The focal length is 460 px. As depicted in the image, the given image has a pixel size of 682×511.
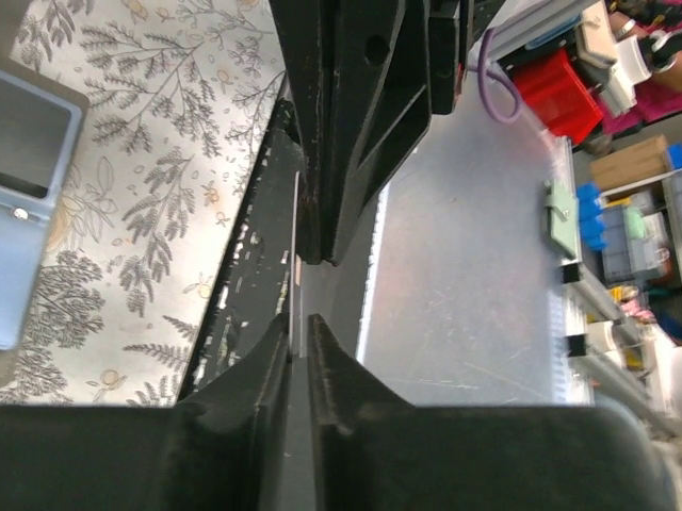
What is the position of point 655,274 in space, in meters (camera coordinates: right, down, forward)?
(2.372, 0.143, 3.619)

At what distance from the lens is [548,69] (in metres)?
0.708

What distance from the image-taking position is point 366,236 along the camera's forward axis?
15.28 inches

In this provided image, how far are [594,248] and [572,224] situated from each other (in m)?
3.779

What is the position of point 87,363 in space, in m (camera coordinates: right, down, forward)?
(-0.125, 0.053, 0.215)

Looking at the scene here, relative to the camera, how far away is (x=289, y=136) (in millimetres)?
356

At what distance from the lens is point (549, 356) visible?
590 millimetres

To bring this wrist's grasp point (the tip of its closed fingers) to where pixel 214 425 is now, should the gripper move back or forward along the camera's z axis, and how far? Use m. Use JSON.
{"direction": "back", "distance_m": 0.109}

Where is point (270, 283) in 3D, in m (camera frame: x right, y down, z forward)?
(-0.048, 0.019, 0.306)

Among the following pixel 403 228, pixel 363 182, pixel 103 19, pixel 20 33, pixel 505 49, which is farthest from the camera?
pixel 505 49

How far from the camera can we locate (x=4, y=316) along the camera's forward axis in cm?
17.8

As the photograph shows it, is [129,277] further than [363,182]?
Yes

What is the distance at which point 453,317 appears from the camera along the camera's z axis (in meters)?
0.456

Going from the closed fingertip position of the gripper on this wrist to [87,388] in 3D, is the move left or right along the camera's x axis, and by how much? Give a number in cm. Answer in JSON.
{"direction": "left", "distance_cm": 11.0}

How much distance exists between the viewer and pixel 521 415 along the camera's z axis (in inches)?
1.34

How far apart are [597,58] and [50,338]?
0.772m

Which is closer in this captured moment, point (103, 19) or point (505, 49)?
point (103, 19)

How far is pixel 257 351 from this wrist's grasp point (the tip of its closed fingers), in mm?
46

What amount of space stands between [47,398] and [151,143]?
0.505ft

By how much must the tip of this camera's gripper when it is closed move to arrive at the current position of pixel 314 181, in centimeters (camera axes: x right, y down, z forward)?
(0.3, -4.8, 2.2)

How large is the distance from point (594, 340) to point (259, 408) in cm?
72.1

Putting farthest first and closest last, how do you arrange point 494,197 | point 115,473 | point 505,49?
1. point 505,49
2. point 494,197
3. point 115,473

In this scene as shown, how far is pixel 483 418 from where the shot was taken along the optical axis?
34 millimetres

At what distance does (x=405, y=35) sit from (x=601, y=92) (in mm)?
738

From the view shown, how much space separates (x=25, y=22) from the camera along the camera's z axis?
23.5 cm

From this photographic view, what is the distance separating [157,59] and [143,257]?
0.135 m

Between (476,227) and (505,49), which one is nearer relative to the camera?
(476,227)
